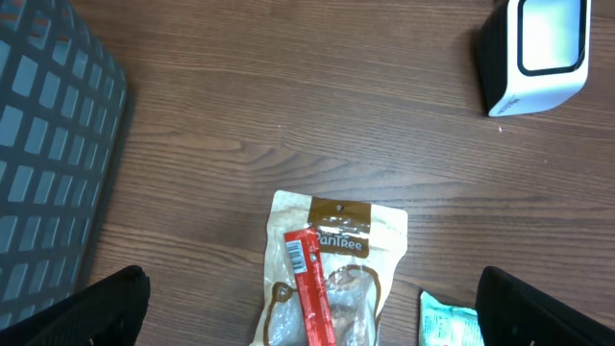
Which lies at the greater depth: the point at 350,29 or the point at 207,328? point at 350,29
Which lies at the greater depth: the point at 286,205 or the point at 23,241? point at 286,205
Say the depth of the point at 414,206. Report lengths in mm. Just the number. 366
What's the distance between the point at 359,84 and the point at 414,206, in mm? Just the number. 164
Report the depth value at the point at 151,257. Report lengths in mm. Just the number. 351
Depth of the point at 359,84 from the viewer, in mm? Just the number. 391
